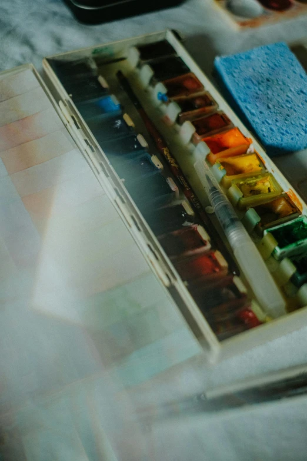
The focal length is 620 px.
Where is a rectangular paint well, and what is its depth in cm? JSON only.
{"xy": [221, 297], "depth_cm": 35.1}
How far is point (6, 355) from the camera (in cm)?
32.9
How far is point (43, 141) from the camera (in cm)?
39.2
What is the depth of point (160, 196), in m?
0.380
